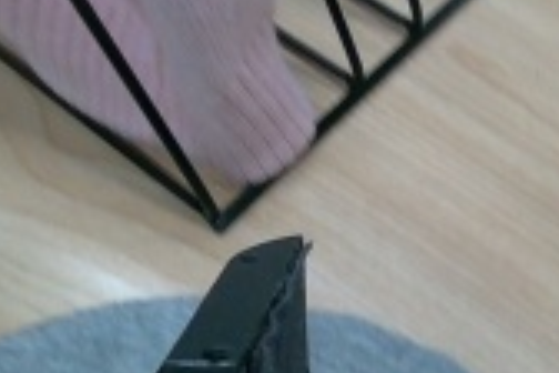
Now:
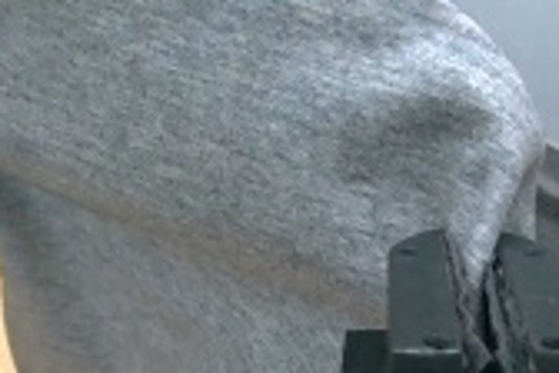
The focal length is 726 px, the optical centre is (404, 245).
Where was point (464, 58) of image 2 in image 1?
out of view
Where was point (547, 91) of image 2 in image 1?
out of view
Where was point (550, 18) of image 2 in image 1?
out of view
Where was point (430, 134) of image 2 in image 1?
out of view
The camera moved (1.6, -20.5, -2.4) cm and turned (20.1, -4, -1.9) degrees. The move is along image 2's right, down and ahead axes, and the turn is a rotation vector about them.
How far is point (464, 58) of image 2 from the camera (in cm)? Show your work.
Match in image 1: out of view, so can't triangulate
Estimated depth ≈ 11.8 cm
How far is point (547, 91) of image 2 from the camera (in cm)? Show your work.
Match in image 1: out of view, so can't triangulate
Estimated depth ≈ 147.2 cm
